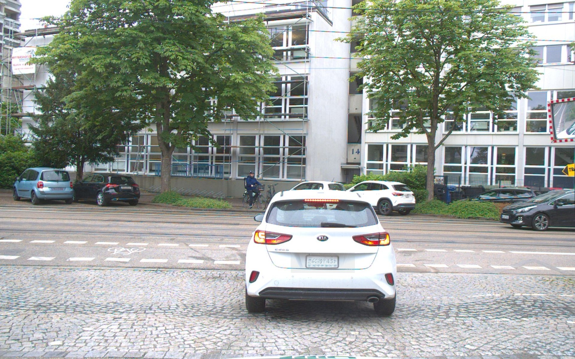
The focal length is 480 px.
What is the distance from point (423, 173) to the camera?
30541 mm

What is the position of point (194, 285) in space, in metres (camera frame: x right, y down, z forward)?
(-1.54, 1.63, 7.58)

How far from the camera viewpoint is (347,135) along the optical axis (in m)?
42.0

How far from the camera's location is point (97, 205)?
73.3 feet

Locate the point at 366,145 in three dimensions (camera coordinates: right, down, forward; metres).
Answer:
(5.68, -2.28, 36.94)

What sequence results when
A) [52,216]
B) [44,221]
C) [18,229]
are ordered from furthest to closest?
[52,216]
[44,221]
[18,229]

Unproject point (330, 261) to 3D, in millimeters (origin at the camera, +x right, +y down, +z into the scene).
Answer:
(415, 892, 5291)

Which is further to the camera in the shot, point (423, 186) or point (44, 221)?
point (423, 186)

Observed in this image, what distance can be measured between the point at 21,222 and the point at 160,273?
27.1 feet

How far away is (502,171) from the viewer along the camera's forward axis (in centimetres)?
3481

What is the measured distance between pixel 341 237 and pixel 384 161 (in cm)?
3181

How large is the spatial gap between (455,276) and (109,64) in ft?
54.5

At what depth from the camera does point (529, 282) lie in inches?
321

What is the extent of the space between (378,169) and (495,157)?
833cm

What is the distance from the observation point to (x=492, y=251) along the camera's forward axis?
11.5m

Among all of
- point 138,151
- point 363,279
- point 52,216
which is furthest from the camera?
point 138,151

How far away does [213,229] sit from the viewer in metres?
14.0

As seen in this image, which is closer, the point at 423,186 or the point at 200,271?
the point at 200,271

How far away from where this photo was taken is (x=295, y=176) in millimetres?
31699

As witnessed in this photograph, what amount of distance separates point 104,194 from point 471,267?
55.1ft

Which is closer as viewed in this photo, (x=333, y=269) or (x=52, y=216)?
(x=333, y=269)

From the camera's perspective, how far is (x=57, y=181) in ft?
70.9

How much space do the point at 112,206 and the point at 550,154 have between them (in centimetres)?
2869
